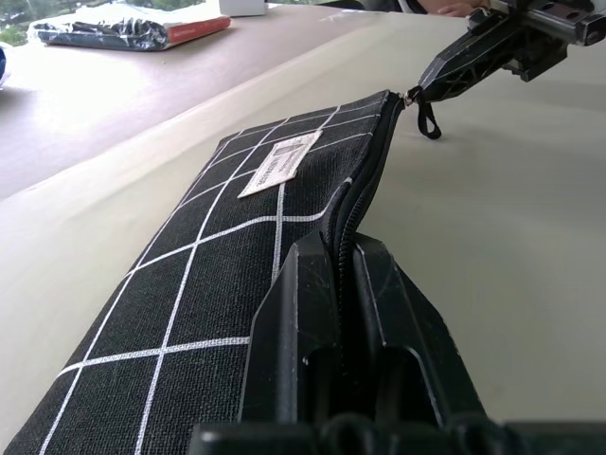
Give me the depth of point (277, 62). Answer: ~423 mm.
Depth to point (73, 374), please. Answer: ~113 mm.
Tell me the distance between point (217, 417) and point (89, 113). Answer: ~336 mm.
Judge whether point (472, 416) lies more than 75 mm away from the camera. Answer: No.
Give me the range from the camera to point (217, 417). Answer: ~84 mm.
